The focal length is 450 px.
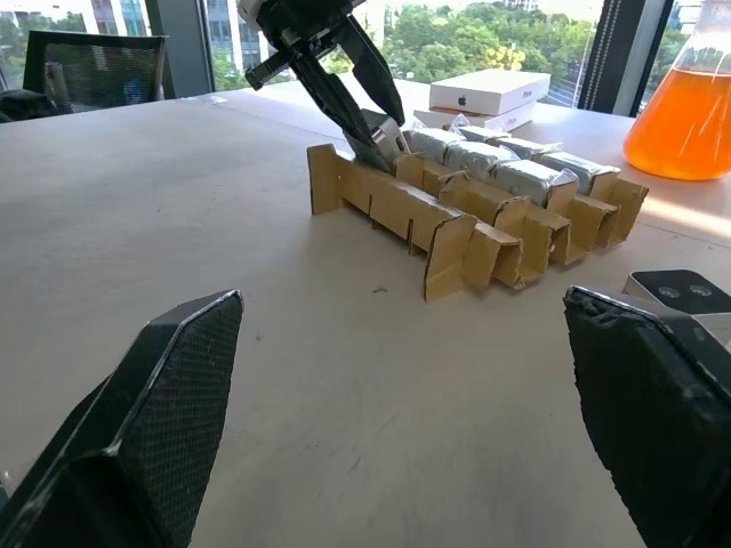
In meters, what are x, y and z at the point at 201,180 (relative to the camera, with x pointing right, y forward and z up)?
(-0.134, 0.383, 0.074)

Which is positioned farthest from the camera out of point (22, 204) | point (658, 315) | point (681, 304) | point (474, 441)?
point (22, 204)

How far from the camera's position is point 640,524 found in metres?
0.07

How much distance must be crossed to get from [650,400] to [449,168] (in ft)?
0.82

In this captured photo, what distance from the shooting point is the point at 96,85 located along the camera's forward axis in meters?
1.08

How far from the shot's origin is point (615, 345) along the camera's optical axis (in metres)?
0.08

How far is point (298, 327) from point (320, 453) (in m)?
0.07

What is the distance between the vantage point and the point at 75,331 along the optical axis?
214 mm

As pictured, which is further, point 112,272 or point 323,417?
point 112,272

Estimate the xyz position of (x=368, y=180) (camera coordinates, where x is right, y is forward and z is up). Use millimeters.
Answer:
(6, 299, 57)

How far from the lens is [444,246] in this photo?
23.4 centimetres

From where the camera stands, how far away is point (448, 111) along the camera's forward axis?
0.49 m

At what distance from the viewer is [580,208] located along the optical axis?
0.902ft

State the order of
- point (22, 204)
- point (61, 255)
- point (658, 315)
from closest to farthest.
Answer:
point (658, 315) → point (61, 255) → point (22, 204)

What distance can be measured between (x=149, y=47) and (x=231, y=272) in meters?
1.05

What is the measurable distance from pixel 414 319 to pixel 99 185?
297mm

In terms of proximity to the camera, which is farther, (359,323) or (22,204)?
(22,204)

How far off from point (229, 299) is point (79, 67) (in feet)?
4.16

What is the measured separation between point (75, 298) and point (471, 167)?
0.24m

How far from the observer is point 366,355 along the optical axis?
20.3cm

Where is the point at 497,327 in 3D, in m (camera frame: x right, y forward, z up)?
(0.068, 0.222, -0.029)

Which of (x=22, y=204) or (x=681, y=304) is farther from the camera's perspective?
(x=22, y=204)

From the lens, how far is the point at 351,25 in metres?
0.28
